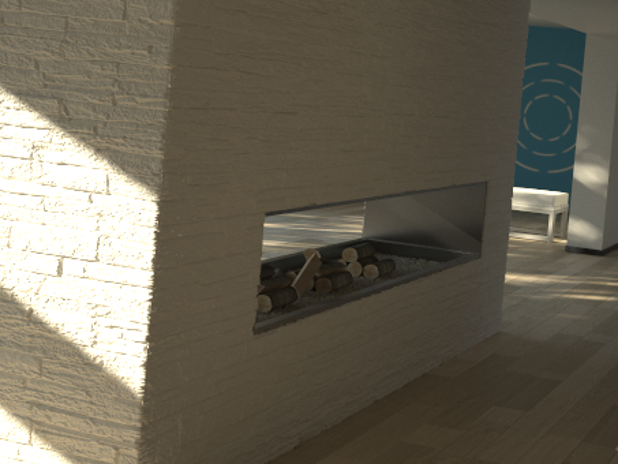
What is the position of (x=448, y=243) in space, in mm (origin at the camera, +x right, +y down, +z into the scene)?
(743, 62, 6449)

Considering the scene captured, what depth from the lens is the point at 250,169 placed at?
3.87 meters

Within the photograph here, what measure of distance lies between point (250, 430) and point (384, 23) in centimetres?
167

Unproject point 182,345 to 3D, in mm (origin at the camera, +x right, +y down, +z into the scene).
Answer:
(-368, 330, 3636)

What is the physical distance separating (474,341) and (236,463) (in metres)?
2.63

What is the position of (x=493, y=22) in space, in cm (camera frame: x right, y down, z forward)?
(94, -107, 607)

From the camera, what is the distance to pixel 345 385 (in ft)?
15.9

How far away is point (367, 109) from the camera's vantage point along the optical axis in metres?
4.67

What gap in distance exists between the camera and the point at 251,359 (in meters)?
4.07

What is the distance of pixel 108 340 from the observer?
3509 mm

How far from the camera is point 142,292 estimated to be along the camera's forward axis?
11.3 feet

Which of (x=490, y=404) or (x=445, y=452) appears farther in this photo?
(x=490, y=404)

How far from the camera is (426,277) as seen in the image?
221 inches

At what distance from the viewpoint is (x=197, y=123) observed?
3533mm

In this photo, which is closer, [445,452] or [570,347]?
[445,452]

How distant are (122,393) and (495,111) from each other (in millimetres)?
3337

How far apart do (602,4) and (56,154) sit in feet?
15.4

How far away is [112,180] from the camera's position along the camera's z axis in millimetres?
3469

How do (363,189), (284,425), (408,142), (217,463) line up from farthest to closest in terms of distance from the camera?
(408,142) → (363,189) → (284,425) → (217,463)

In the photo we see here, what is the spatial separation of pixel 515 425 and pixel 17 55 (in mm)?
2552

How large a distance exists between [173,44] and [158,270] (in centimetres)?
63

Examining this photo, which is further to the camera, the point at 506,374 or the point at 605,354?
the point at 605,354

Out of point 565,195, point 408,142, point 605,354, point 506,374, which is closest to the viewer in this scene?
point 408,142
